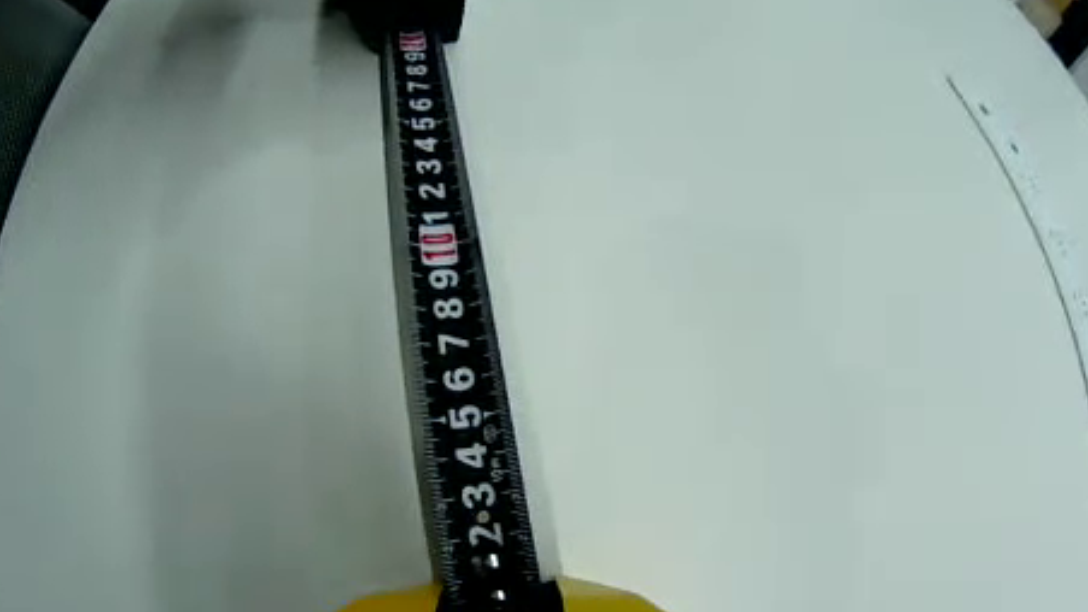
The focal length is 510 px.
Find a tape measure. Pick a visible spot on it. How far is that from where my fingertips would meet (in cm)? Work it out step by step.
Where the fingertips would meet: at (497, 578), depth: about 12.5 cm
Tape measure: at (458, 403), depth: about 12.5 cm
Forward = object depth - fingertip depth = 12.5 - 12.5 = 0.0 cm
Right of the fingertips: about -1.0 cm
Down from the fingertips: about -4.7 cm
Distance = sqrt(forward^2 + right^2 + down^2) = sqrt(0.0^2 + (-1.0)^2 + (-4.7)^2) = 4.8 cm
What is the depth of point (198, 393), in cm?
14.4
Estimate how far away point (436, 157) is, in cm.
15.0
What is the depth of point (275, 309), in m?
0.152
